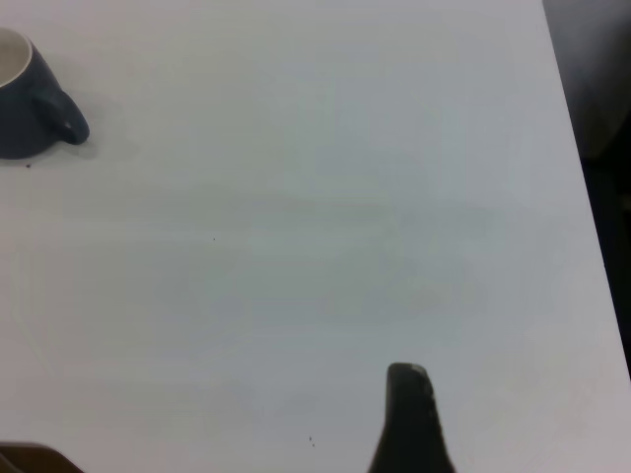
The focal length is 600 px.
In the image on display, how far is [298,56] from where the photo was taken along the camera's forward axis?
63.7 centimetres

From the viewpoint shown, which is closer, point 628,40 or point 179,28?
point 179,28

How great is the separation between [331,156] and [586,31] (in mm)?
516

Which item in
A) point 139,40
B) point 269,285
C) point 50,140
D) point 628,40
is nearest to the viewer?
point 269,285

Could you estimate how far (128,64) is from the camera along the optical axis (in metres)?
0.623

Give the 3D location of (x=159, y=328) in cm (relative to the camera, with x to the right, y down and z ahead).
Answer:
(-12.2, 7.1, 48.7)

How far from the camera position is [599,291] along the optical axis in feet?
1.697

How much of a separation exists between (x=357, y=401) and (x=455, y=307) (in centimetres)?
11.7

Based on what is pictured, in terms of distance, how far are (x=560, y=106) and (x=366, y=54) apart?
8.13 inches

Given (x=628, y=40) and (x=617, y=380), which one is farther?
(x=628, y=40)

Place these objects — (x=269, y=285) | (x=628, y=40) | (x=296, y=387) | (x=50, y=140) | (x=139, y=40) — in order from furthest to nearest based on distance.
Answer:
(x=628, y=40) → (x=139, y=40) → (x=50, y=140) → (x=269, y=285) → (x=296, y=387)

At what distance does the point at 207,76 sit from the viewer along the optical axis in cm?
62.0

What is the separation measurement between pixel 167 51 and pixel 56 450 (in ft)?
1.324

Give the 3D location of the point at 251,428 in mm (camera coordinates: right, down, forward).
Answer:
(-44, 140, 451)

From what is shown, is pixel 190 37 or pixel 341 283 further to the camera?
pixel 190 37

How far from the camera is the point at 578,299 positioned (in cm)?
51.3

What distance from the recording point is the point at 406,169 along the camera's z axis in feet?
1.876

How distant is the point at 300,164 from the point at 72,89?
243 mm

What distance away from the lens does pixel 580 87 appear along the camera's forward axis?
0.944 metres

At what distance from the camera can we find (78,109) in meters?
0.541

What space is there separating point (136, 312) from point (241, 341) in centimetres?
9.0

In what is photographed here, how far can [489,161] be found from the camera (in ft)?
1.903

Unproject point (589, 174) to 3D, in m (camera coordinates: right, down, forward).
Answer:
(0.371, -0.089, 0.805)
